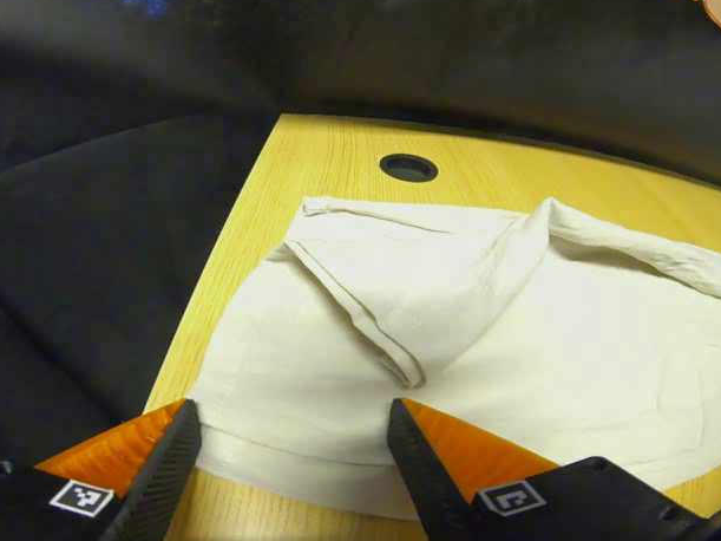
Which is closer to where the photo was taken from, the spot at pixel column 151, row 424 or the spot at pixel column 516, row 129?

spot at pixel column 151, row 424

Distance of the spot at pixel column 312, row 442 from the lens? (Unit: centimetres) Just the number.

13.7

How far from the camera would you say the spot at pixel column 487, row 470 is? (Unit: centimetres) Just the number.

8.8

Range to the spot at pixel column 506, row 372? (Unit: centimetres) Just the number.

16.6

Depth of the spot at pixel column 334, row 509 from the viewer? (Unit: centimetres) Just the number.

12.0

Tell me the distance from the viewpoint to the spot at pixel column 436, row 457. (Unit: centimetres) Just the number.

9.9

